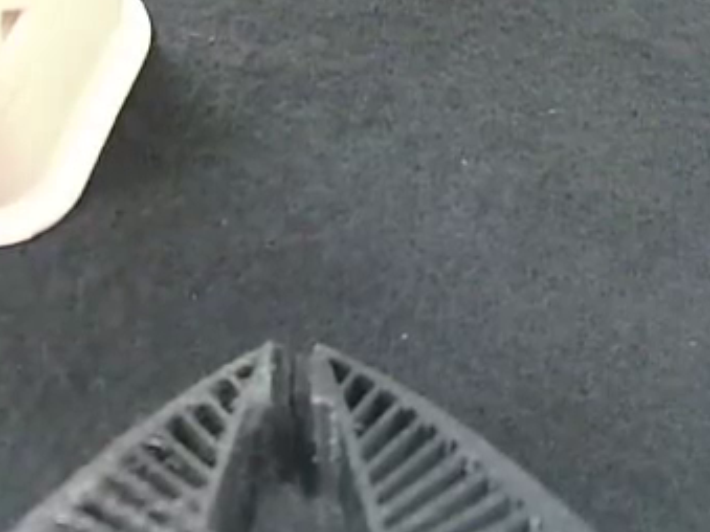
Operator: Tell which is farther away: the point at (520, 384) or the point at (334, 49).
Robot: The point at (334, 49).
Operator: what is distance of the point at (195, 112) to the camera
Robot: About 7.8 in.
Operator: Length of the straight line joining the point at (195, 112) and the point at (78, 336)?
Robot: About 2.1 in.
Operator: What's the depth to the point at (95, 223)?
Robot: About 7.3 in.
